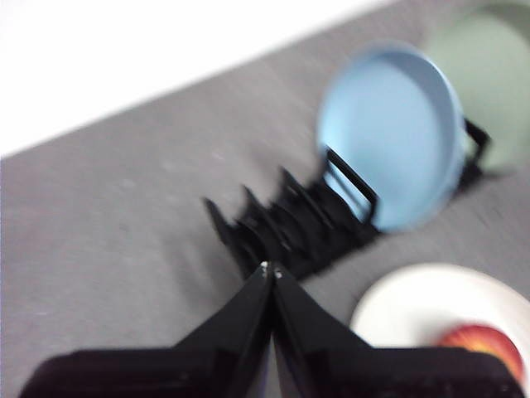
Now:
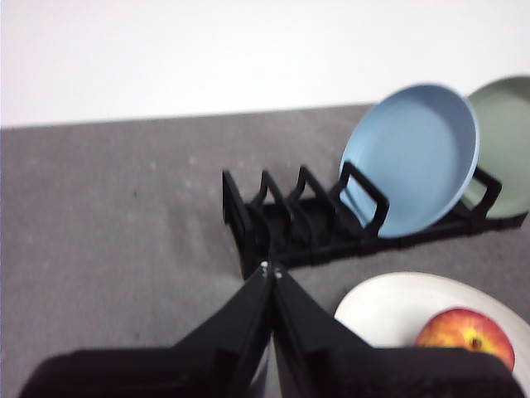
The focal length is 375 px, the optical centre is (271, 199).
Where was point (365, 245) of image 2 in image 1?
[363, 238]
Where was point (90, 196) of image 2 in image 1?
[79, 242]
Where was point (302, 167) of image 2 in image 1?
[281, 168]
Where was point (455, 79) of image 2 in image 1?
out of view
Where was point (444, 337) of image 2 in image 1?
hidden
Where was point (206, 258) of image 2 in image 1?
[212, 290]
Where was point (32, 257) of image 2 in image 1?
[50, 333]
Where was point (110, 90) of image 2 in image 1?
[54, 102]
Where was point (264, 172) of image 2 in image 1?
[246, 188]
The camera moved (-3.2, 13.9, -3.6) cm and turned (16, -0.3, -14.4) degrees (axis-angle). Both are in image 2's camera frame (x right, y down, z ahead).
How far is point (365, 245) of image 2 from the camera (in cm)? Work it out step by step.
Same point in image 1: (363, 238)
Lens distortion: small
Corrected for the turn = (363, 238) rotated by (-16, 0.3, 14.4) degrees = (345, 374)
Shift in y = 374 - 245 = 129 px
Pixels from centre = 374 - 199 = 175 px
Depth = (focal length * move down - pixels from centre * move ahead) / shift = (375 * 13.9 - 175 * (-3.6)) / 129 = (5212.5 - (-630)) / 129 = 5842.5 / 129 = 45.3 cm
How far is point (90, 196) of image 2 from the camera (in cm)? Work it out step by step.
Same point in image 1: (79, 242)
Lens distortion: small
Corrected for the turn = (79, 242) rotated by (-16, 0.3, 14.4) degrees = (53, 299)
Shift in y = 299 - 196 = 103 px
Pixels from centre = 299 - 199 = 100 px
Depth = (focal length * move down - pixels from centre * move ahead) / shift = (375 * 13.9 - 100 * (-3.6)) / 103 = (5212.5 - (-360)) / 103 = 5572.5 / 103 = 54.1 cm
